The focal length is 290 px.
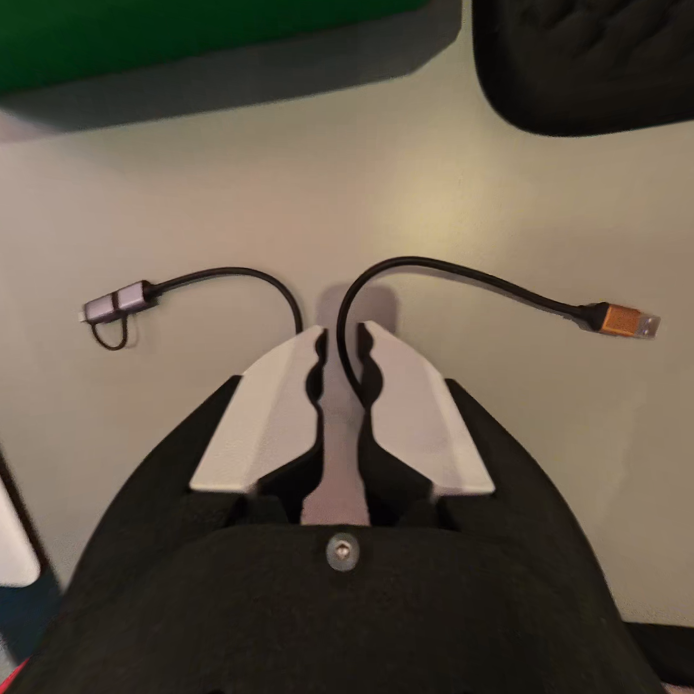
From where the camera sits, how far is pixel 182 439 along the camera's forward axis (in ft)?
0.239

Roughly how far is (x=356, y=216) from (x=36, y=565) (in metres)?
0.418

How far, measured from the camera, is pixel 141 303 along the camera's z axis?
7.20 inches

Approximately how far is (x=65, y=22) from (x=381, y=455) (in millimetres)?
216

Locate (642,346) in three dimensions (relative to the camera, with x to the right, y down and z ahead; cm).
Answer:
(16.0, 0.0, 15.7)

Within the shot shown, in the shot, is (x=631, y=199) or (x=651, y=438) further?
(x=651, y=438)

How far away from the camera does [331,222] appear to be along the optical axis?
165mm

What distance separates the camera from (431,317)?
17.0 centimetres

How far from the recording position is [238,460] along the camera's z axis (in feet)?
0.223

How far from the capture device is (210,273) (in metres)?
0.174

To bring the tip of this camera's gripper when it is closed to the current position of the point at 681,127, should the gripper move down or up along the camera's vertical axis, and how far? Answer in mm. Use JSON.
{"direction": "up", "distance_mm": 91}

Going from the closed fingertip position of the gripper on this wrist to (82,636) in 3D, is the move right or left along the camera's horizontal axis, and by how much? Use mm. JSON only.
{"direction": "left", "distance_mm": 38}

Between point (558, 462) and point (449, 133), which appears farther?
point (558, 462)

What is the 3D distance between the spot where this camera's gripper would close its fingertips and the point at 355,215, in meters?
0.068

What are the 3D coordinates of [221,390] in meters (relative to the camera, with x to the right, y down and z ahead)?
(-0.038, 0.013, 0.088)

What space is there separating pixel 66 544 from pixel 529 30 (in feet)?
1.558

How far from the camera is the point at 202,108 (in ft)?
0.525

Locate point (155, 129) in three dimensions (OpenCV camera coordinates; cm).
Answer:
(-10.9, -12.4, 16.6)

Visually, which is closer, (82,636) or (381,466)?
(82,636)

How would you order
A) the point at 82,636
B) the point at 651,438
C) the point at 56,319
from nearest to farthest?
the point at 82,636 < the point at 651,438 < the point at 56,319

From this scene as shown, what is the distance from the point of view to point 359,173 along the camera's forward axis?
6.18 inches

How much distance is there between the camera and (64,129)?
0.174m

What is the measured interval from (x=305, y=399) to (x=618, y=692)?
73 millimetres

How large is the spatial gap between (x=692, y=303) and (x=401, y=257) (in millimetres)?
149

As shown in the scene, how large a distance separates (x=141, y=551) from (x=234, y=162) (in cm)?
18.3

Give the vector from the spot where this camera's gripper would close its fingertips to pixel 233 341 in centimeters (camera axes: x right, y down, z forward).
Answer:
(-7.4, 0.5, 4.9)

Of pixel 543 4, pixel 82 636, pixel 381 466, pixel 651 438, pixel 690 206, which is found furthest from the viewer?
pixel 651 438
